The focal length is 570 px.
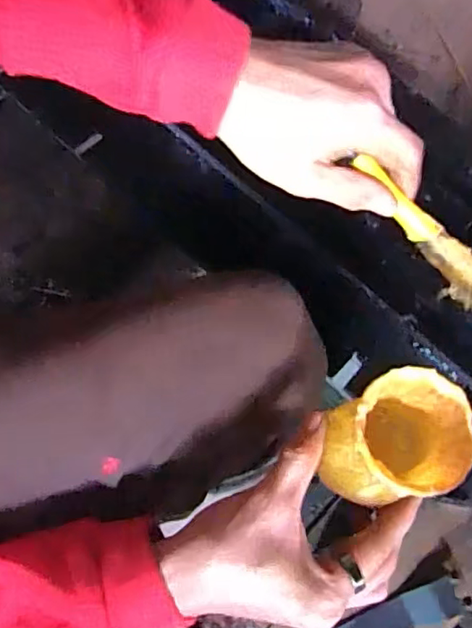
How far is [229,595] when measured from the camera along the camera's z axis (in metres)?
0.277

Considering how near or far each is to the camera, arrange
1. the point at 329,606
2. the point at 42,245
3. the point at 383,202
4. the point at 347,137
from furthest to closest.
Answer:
the point at 42,245 > the point at 383,202 > the point at 347,137 > the point at 329,606

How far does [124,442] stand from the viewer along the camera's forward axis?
329 millimetres

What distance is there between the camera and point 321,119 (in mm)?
293

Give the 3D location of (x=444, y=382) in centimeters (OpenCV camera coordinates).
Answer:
(10.0, 3.3, 27.0)

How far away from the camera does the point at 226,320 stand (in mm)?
346

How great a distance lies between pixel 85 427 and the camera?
327mm

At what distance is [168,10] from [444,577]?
16.28 inches

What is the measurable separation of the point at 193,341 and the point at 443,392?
0.146 metres

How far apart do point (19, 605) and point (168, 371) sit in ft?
0.473

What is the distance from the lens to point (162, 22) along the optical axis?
287 millimetres

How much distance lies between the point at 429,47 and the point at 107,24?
643mm

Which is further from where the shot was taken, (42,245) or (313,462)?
(42,245)

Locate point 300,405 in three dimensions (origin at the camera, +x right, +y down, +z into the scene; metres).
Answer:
(0.042, 0.060, 0.369)

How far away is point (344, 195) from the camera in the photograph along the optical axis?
32.3 centimetres

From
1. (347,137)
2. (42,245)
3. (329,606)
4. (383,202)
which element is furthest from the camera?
(42,245)

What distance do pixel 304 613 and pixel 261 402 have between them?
0.419 ft

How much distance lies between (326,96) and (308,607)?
24.8cm

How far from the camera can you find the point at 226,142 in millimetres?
319

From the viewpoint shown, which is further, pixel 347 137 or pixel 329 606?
pixel 347 137

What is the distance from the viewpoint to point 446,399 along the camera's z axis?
0.900ft

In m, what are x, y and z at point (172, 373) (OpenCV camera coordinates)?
(-0.037, 0.036, 0.340)

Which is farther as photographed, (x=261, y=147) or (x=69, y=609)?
(x=261, y=147)
